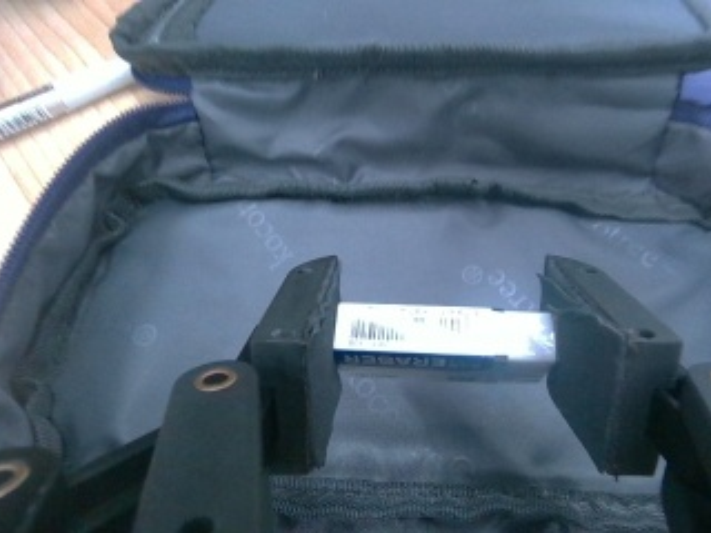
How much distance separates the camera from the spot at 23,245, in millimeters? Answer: 125mm
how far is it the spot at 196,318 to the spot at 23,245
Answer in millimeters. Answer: 45mm
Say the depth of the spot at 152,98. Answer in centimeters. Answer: 20.4cm
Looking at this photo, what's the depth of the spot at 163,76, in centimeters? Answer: 16.4cm
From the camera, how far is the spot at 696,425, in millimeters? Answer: 56mm
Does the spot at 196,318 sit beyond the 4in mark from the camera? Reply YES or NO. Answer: YES
